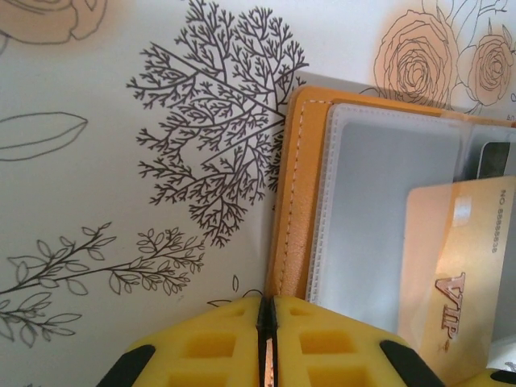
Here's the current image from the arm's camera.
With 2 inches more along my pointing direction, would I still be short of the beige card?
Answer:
no
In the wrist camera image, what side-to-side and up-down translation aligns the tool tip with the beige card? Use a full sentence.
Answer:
Getting the TCP in line with the beige card takes 2.7 inches to the right and 0.6 inches up.
